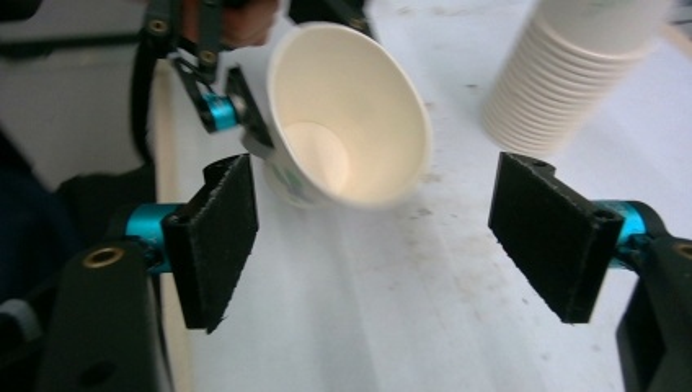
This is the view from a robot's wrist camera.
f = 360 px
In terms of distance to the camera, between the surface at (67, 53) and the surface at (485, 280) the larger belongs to the surface at (67, 53).
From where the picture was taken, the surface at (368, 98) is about 18.2cm away.
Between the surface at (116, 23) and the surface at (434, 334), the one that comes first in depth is the surface at (434, 334).
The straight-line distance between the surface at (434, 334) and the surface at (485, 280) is 4.9cm.
